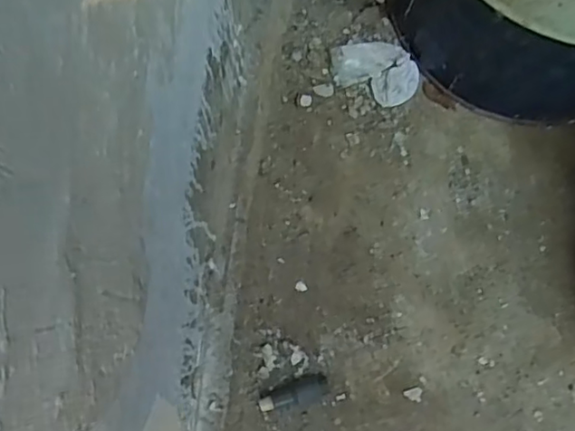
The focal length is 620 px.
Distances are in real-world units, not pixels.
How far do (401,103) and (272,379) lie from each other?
0.579 meters

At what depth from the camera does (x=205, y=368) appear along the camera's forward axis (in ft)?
3.269

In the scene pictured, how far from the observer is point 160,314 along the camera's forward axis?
0.714 meters

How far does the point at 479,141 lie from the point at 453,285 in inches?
11.37

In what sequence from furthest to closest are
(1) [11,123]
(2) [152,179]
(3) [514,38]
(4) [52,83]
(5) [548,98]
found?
(5) [548,98] > (3) [514,38] > (2) [152,179] > (4) [52,83] > (1) [11,123]

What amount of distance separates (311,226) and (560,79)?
506 mm

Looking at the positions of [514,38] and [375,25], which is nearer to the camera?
[514,38]

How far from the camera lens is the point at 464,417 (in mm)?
1098

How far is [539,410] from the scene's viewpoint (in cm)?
109.4

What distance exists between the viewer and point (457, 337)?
111.7 cm

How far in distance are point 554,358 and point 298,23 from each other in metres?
0.799

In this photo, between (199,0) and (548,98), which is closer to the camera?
(199,0)

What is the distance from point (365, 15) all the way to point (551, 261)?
601 millimetres

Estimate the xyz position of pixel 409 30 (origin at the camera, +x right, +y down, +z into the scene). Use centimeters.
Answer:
(23.9, -36.1, 120.7)

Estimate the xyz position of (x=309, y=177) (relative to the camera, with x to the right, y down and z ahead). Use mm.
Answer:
(42, -72, 1193)

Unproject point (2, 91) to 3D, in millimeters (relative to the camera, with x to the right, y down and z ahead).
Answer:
(-156, -68, 344)

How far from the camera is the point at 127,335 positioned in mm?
580

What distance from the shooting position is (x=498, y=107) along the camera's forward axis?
1.190 meters

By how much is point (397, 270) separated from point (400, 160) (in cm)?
21.4

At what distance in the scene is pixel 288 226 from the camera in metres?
1.164

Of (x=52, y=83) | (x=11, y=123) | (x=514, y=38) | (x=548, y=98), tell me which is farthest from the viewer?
(x=548, y=98)

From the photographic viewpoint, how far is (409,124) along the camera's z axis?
1.208 meters
